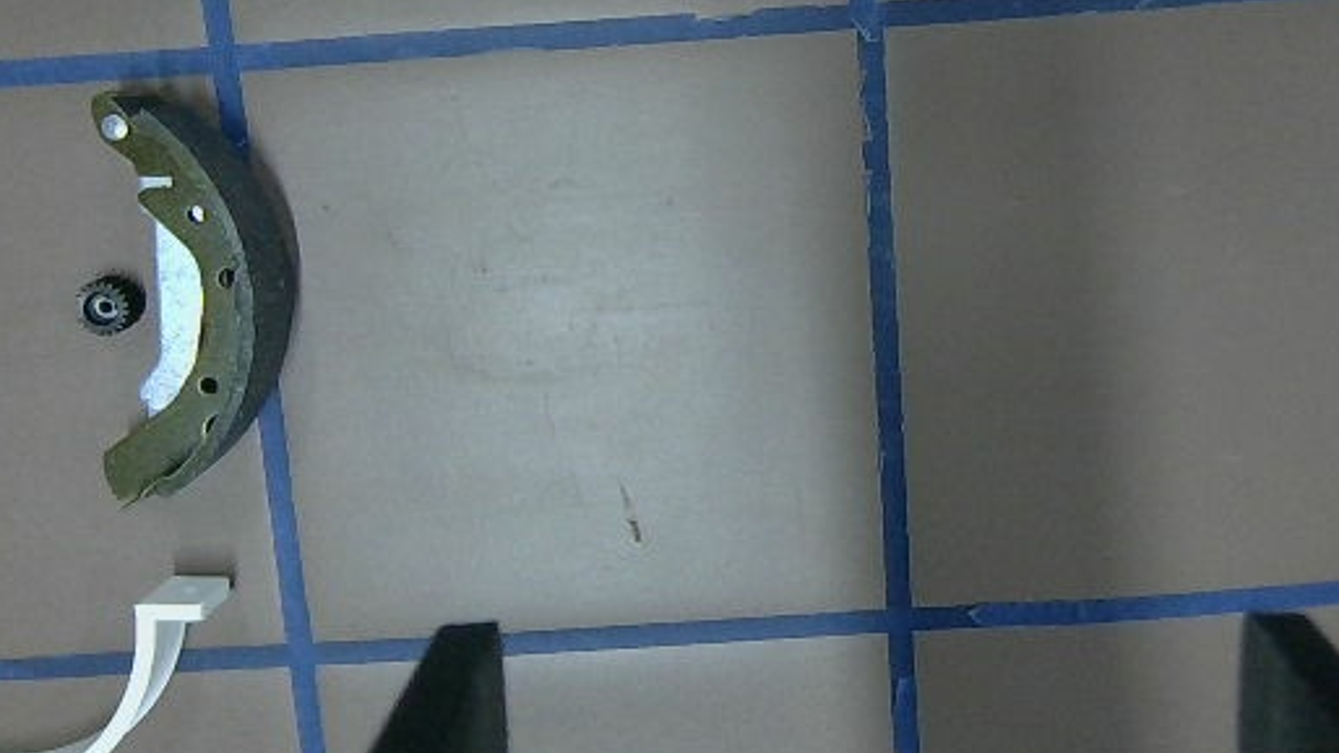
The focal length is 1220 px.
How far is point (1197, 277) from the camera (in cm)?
46.7
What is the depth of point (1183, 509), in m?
0.485
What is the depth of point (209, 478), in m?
0.488
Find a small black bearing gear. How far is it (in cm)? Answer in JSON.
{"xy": [113, 303], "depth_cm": 46.7}
